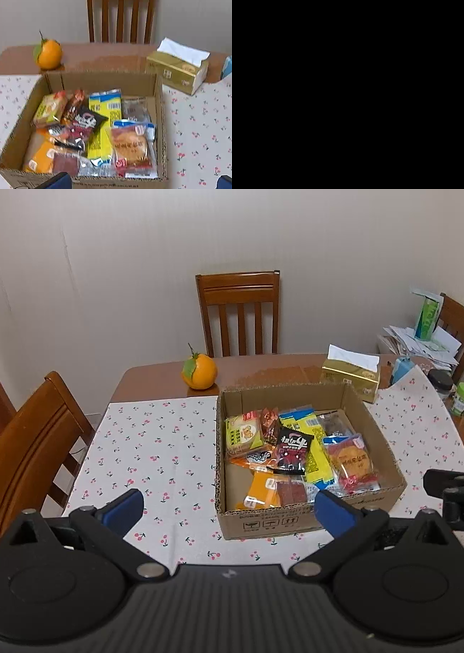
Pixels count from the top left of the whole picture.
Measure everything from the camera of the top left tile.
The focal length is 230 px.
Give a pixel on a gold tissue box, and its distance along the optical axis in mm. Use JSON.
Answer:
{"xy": [177, 68], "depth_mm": 499}

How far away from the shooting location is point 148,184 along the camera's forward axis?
0.28 meters

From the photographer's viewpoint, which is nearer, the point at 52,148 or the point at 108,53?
the point at 52,148

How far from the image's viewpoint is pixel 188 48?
1.858 feet

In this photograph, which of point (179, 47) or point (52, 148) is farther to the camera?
point (179, 47)

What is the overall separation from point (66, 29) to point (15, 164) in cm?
116.2

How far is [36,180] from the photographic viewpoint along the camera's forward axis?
0.30 metres

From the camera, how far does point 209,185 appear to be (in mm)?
339

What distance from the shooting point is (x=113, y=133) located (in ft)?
1.22

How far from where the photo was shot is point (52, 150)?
1.177 feet

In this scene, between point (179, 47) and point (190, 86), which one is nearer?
point (190, 86)

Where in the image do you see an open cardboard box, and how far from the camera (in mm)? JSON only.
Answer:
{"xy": [160, 132], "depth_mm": 366}

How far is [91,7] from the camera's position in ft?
3.90

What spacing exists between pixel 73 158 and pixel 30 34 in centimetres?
129.3

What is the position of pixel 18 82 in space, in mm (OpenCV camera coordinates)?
(-265, -37, 575)

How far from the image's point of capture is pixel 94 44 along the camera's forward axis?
713mm

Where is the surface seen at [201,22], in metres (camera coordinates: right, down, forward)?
(0.495, -0.440, 1.237)

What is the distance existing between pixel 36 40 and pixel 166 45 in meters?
1.13

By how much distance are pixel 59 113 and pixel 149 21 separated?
0.94 meters

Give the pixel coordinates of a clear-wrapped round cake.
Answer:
(130,147)
